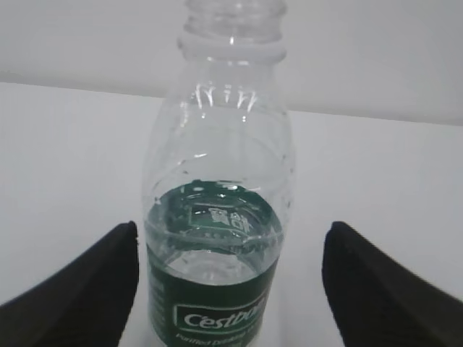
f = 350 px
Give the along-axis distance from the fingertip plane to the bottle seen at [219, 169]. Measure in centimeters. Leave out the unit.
18.4
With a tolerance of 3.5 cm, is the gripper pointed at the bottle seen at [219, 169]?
no
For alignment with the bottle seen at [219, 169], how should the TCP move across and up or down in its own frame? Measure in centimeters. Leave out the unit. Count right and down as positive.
[-0.6, 6.4]
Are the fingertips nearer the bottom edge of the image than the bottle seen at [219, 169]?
yes
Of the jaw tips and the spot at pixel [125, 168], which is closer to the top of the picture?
the spot at pixel [125, 168]
